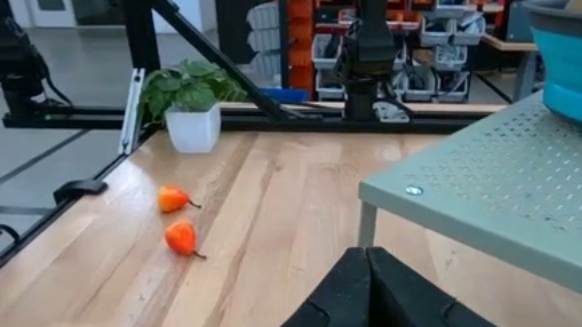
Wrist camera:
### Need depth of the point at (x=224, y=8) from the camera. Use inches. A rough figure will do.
Estimated at 171 inches.

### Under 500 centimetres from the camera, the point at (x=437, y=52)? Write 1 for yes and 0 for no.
1

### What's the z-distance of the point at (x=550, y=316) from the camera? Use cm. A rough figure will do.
Estimated at 33 centimetres.

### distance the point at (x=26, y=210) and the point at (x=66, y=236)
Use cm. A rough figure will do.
It comes to 209 centimetres.

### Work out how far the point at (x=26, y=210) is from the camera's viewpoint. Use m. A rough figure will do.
It's roughly 2.25 metres from the lens.

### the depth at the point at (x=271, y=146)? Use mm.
I'd say 702 millimetres.

